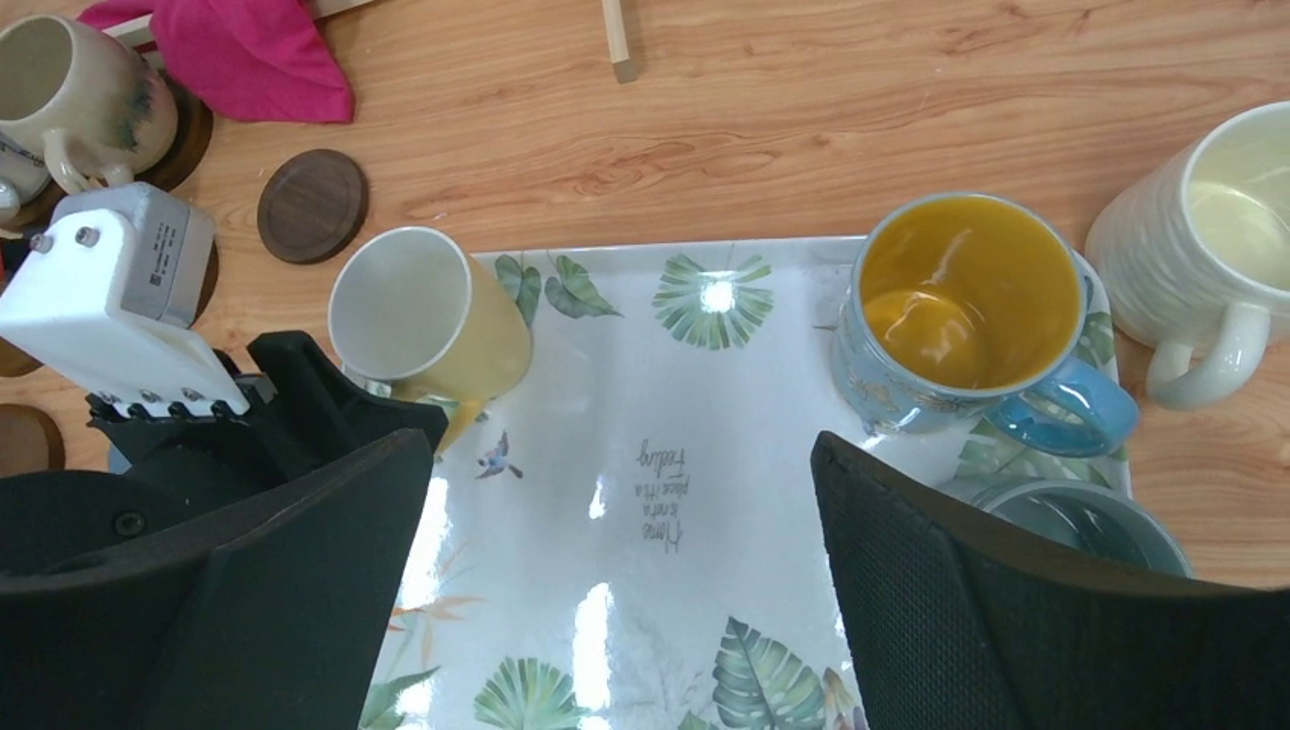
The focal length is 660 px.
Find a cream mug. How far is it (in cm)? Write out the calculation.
Location: (1188, 239)
Edge pixels: (1188, 149), (1188, 408)
Apparent span = 408 - 149 = 259 px
Physical span ≈ 11.3 cm
Depth = focal length * physical span / apparent span = 660 * 11.3 / 259 = 28.8 cm
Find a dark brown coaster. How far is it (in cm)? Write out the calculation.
Location: (311, 216)
Edge pixels: (269, 250), (355, 164)
Apparent span = sqrt((355 - 269)^2 + (250 - 164)^2) = 122 px
Physical span ≈ 8.9 cm
Depth = focal length * physical span / apparent span = 660 * 8.9 / 122 = 48.1 cm
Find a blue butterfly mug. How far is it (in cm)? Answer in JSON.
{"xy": [965, 307], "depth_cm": 34.8}
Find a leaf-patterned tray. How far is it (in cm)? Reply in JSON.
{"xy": [619, 601], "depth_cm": 36.7}
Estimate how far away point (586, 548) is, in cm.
37.7
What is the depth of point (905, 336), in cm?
36.0
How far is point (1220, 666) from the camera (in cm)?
4.7
